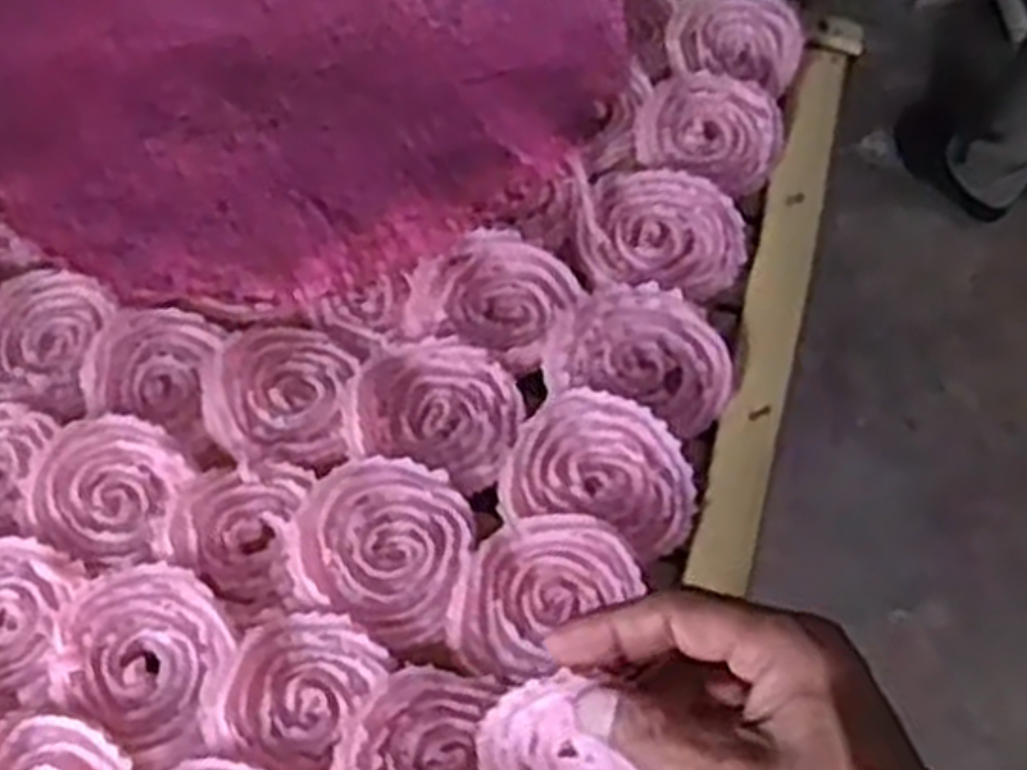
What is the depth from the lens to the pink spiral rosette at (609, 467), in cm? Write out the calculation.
Edge pixels: (508, 452), (696, 515)
Actual span across the view ≈ 8.5 cm
Span in the image = √((696 - 508)² + (515 - 452)²) = 198 px
Focal length ≈ 1360 px
Depth = focal length × actual span / span in the image = 1360 × 8.5 / 198 = 58.4 cm
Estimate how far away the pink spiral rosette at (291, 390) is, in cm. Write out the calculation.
Edge pixels: (203, 399), (351, 399)
Actual span across the view ≈ 6.6 cm
Span in the image = 351 - 203 = 148 px
Depth = focal length × actual span / span in the image = 1360 × 6.6 / 148 = 60.6 cm
